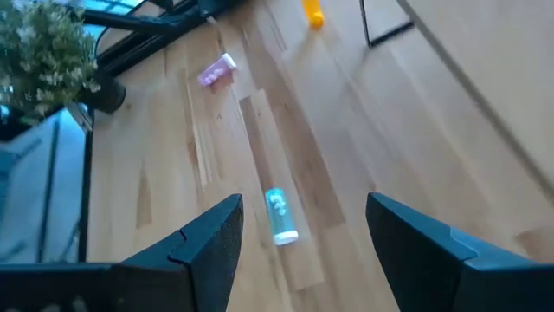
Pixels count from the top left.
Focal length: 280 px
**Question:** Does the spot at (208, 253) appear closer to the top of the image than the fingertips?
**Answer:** No.

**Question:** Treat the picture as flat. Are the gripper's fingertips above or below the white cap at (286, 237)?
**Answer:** Above.

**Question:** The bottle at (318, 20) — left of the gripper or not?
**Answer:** No.

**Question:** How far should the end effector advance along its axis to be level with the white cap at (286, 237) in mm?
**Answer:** 169 millimetres.

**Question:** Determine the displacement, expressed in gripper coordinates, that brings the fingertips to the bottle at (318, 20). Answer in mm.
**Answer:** 42 millimetres right, then 99 millimetres up, then 371 millimetres forward.

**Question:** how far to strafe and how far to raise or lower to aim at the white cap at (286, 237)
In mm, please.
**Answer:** 7 millimetres left, then 142 millimetres down.

